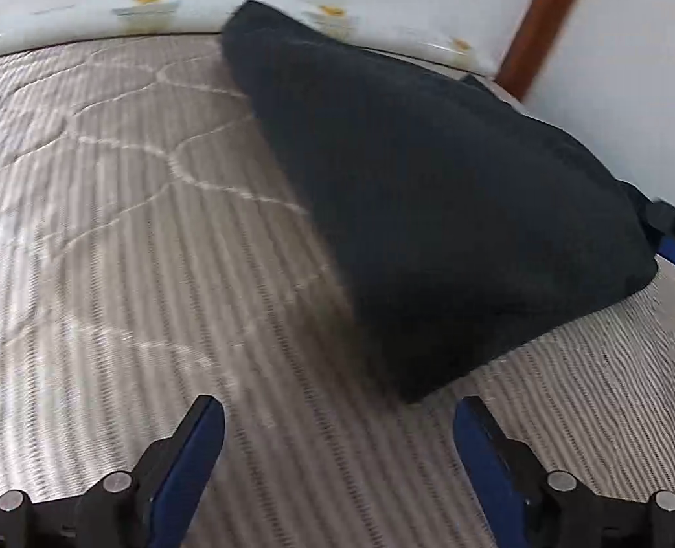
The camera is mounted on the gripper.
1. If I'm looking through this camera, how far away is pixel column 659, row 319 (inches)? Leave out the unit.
12.0
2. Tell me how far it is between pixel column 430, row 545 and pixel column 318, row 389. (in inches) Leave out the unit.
3.3
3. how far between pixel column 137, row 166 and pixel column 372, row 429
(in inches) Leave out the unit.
8.1
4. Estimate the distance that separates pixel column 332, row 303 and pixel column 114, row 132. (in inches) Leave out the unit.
7.9
